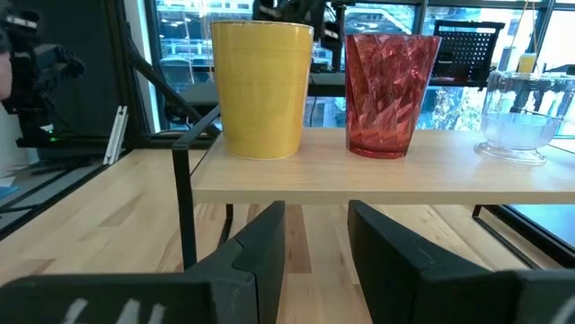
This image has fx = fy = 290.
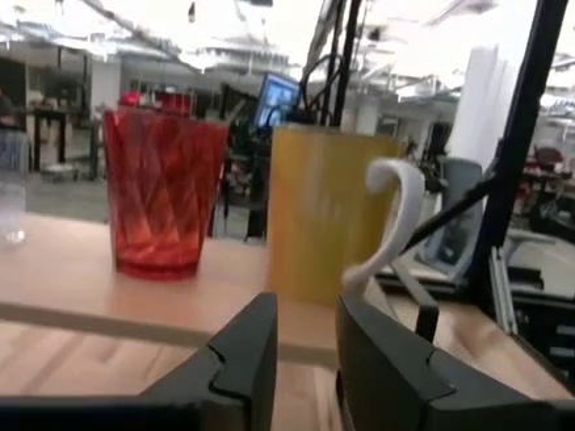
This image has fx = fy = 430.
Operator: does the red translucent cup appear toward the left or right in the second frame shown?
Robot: Left
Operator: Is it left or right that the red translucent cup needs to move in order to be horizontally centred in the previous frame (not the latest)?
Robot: Left
